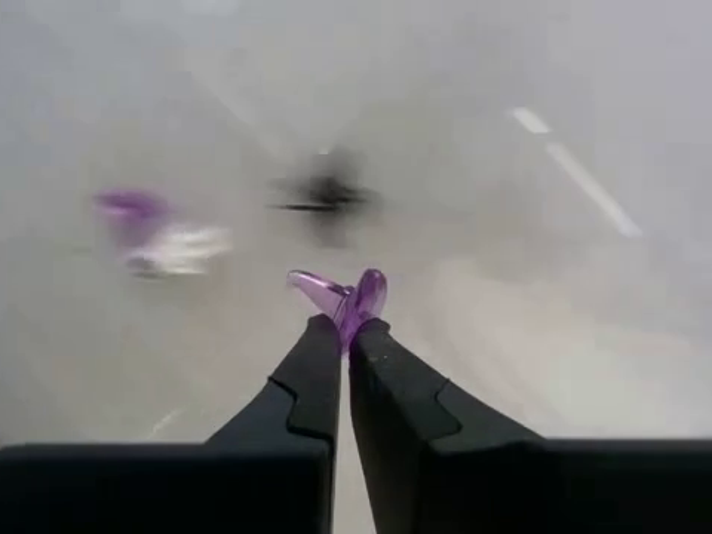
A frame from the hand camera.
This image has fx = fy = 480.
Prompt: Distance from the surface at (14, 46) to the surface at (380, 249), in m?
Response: 0.153 m.

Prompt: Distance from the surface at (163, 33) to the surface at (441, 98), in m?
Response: 0.097 m.

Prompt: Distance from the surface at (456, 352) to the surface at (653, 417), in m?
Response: 0.074 m.

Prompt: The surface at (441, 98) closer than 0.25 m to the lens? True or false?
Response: True.

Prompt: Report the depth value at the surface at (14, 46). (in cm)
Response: 16.3 cm.

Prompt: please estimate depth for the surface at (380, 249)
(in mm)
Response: 174 mm.

